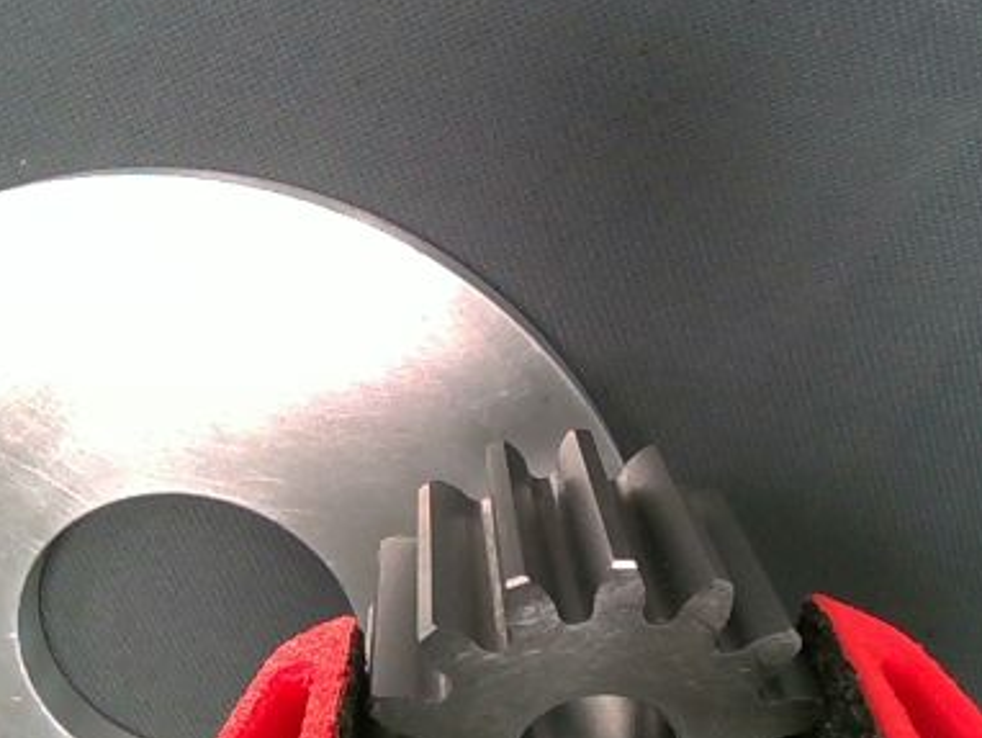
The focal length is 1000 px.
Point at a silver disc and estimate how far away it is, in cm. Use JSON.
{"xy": [104, 340], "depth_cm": 12.8}
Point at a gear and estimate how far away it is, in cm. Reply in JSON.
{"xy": [595, 687], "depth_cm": 8.4}
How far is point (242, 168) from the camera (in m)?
0.126
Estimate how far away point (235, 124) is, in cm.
12.5
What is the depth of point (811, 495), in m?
0.142
